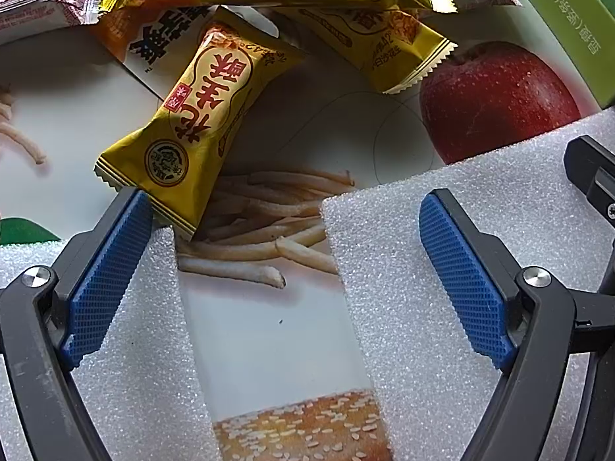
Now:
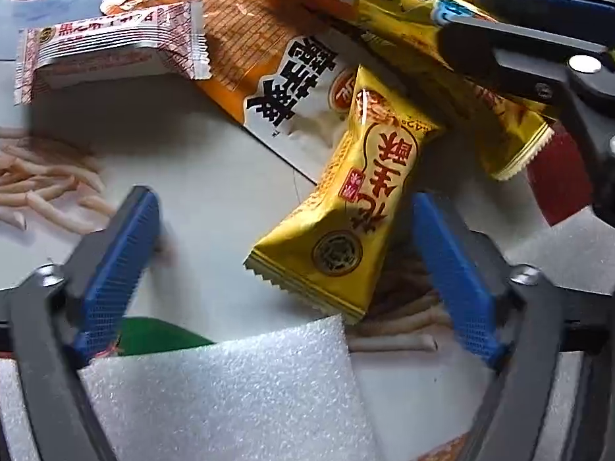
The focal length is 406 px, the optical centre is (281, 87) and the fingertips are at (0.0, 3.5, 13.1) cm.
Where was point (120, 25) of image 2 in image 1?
out of view
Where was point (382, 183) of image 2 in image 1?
[208, 96]
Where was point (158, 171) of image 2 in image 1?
[52, 101]
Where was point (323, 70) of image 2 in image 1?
[197, 16]
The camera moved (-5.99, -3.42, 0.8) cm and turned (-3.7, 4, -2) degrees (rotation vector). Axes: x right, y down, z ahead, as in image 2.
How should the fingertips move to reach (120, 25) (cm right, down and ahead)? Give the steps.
In image 1: out of view, so can't triangulate
Depth: about 13.0 cm
Right of the camera: about -5.5 cm
Down from the camera: about -2.1 cm
Offset = (right, down, depth) - fingertips = (-5.5, -2.1, 13.0) - (0.0, 3.5, 13.1) = (-5.5, -5.6, -0.1) cm
Would the fingertips close on that exact spot? no
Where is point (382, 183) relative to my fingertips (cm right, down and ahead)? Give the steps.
In image 1: (208, 96)
Lens distortion: small
Without the rotation = (208, 96) rotated by (3.7, -4, 2) degrees = (178, 67)
Shift in x = 178 - 382 = -204 px
Pixels from centre = 178 - 281 = -103 px
Depth = (focal length * move right - pixels from centre * move ahead) / shift = (406 * (-5.99) - (-103) * 0.8) / (-204) = (-2431.94 - (-82.4)) / (-204) = -2349.54 / (-204) = 11.5 cm
Right of the camera: about 3.0 cm
Down from the camera: about 2.8 cm
Offset = (right, down, depth) - fingertips = (3.0, 2.8, 11.5) - (0.0, 3.5, 13.1) = (3.0, -0.7, -1.6) cm
Would the fingertips close on that exact spot? maybe
